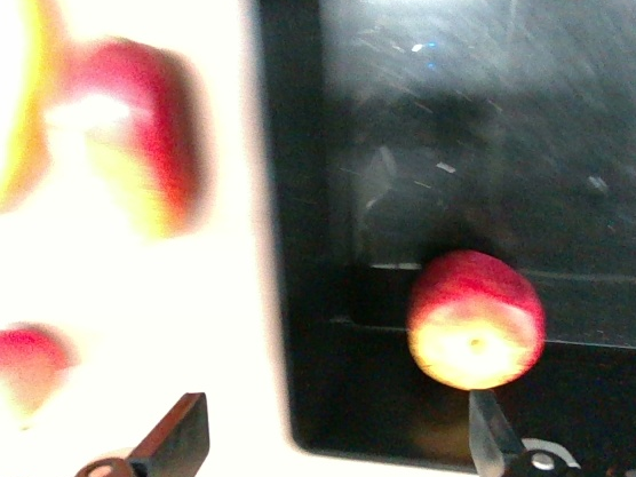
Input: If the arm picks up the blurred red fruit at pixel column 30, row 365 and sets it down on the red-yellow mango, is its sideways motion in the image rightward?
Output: Yes
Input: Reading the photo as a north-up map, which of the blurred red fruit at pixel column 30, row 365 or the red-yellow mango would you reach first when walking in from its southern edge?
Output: The blurred red fruit
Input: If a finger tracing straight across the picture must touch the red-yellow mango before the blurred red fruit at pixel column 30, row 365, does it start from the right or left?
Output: Right
